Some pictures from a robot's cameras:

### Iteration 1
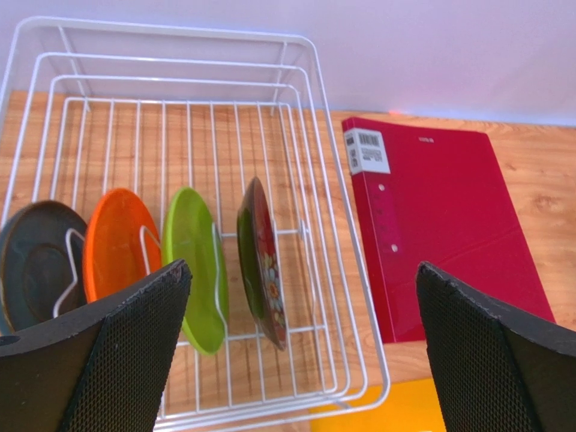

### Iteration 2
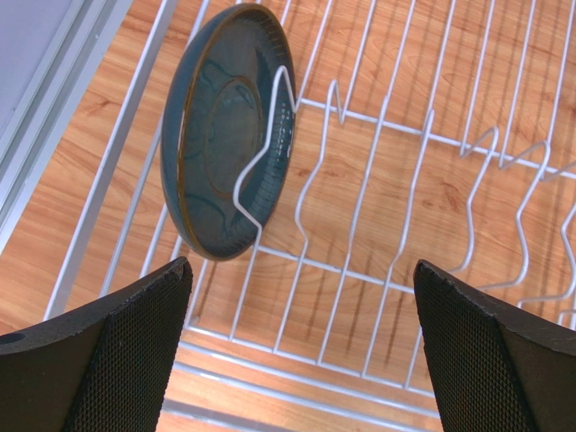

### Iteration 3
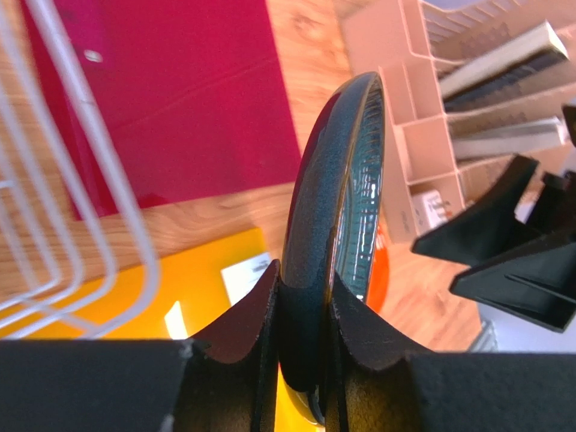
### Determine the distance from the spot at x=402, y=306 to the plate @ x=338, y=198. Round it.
Around 49 centimeters.

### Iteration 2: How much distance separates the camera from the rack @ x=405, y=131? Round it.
Around 30 centimeters.

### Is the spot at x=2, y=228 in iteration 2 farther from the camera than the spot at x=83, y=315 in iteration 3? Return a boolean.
True

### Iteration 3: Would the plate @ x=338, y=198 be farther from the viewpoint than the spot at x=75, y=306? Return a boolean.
False

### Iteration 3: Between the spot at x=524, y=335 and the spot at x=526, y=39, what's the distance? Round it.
Around 56 centimeters.

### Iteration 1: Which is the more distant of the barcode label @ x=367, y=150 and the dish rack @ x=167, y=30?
The barcode label.

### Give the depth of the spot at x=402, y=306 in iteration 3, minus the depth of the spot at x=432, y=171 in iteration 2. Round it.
26 centimeters.

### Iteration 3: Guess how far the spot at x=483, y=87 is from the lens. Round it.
Around 63 centimeters.

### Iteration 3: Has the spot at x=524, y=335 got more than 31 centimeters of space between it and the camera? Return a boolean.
True

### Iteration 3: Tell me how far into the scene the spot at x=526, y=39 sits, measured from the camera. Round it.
Around 54 centimeters.

